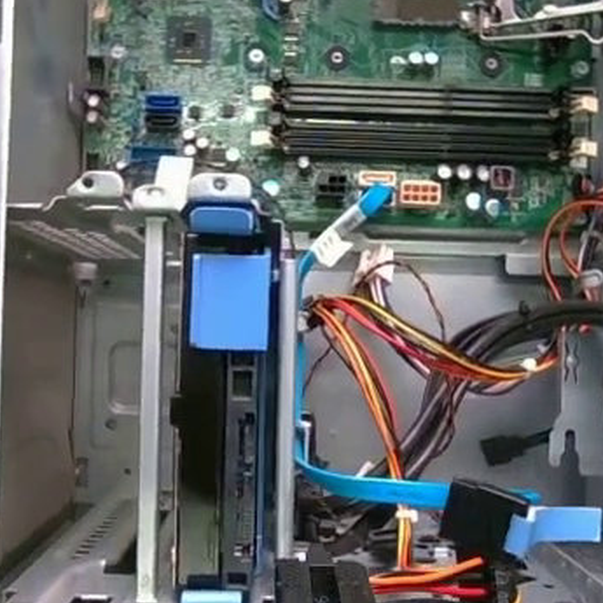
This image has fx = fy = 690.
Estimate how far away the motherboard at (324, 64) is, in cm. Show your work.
Physical size: about 24.5 cm
Endpoints: (90, 64), (593, 64)
Apparent size = 593 - 90 = 503 px
Distance = focal length * physical size / apparent size = 690 * 24.5 / 503 = 33.6 cm
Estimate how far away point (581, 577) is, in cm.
26.5
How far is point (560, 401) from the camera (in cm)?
29.2
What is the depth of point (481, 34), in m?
0.334
